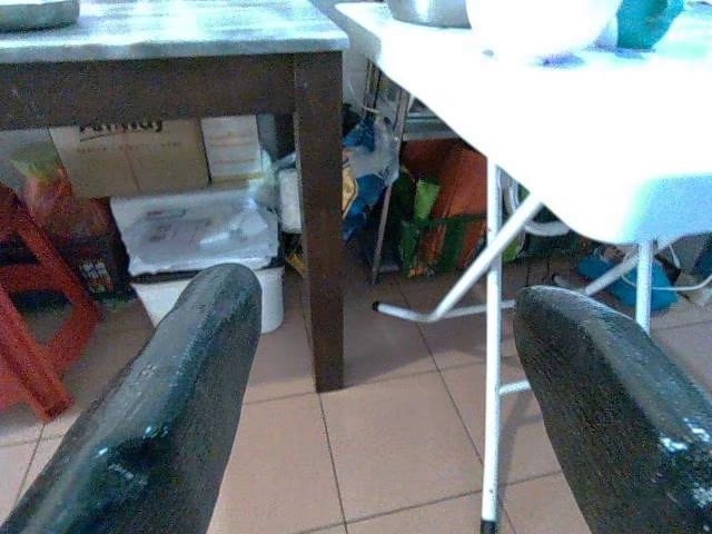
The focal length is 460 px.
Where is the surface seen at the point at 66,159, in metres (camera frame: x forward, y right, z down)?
(0.978, -0.643, -0.229)

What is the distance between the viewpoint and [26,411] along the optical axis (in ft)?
3.05

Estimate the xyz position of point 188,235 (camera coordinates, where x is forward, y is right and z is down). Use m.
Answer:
(0.979, -0.375, -0.064)

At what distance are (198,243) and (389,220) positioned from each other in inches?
19.29

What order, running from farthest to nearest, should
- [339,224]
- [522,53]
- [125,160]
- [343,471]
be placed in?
[125,160]
[343,471]
[339,224]
[522,53]

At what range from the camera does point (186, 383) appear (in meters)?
0.06

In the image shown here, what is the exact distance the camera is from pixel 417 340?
1104mm

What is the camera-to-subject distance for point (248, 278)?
0.316 ft

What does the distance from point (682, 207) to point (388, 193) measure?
0.89 m

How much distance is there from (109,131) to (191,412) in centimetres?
108.2

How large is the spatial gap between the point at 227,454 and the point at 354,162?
0.88m

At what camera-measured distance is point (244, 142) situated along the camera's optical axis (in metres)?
1.09

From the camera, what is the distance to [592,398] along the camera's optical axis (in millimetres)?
72

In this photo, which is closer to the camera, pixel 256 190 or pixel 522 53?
pixel 522 53

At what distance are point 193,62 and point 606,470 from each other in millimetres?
597

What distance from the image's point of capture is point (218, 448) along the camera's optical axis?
0.07 metres

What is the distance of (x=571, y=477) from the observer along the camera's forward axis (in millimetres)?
79

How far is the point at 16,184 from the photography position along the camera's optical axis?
1.05 metres

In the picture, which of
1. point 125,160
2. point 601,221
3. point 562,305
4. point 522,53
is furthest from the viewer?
point 125,160

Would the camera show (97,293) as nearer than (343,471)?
No

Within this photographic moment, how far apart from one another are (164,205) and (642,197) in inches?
40.68

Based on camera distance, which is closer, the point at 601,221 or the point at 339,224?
the point at 601,221

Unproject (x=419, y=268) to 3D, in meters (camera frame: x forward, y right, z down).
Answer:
(1.184, 0.154, 0.010)
